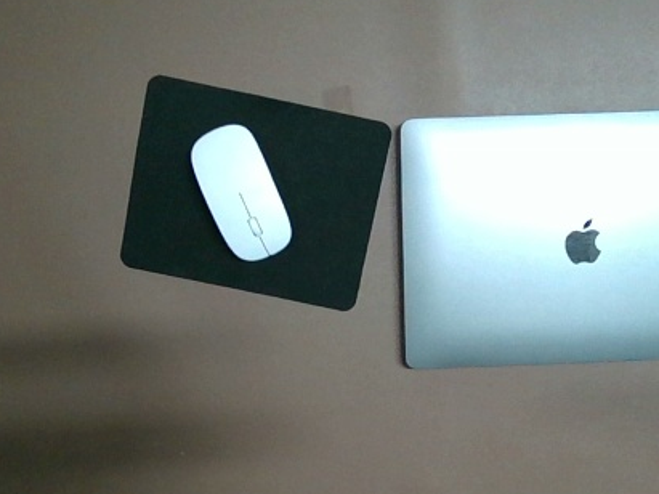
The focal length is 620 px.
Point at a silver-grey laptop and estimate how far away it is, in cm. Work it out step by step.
Position in the image: (570, 239)
Edges: (579, 113), (587, 360)
Size in pixels = sqrt((587 - 579)^2 + (360 - 113)^2) = 247 px
True size: about 21.0 cm
Depth = focal length * true size / size in pixels = 620 * 21.0 / 247 = 52.7 cm
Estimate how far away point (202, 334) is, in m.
0.544
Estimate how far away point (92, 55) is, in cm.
50.7
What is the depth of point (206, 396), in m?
0.553
